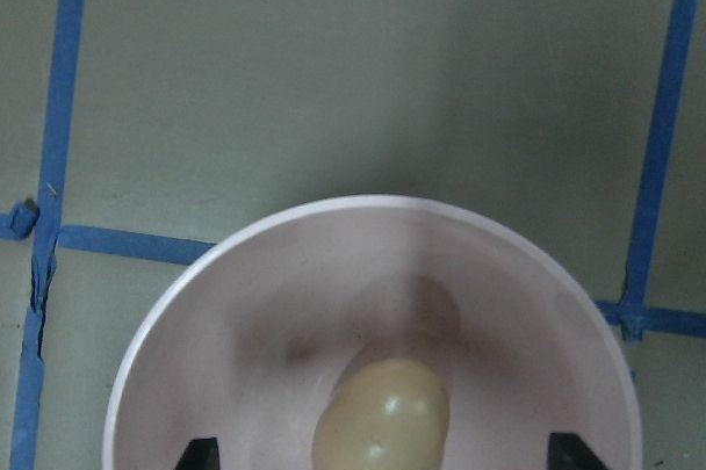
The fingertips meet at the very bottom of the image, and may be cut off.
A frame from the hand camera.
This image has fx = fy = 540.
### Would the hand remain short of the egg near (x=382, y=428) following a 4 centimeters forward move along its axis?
no

